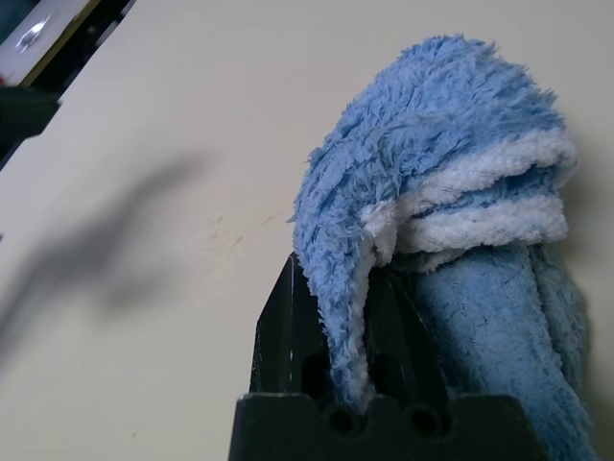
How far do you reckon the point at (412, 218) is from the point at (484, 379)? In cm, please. 4.0 cm
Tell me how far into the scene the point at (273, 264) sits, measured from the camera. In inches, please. 6.6 in
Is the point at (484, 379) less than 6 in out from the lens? yes
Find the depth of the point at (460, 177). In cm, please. 8.6 cm
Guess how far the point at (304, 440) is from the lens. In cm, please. 5.4 cm
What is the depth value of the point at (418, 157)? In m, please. 0.090 m
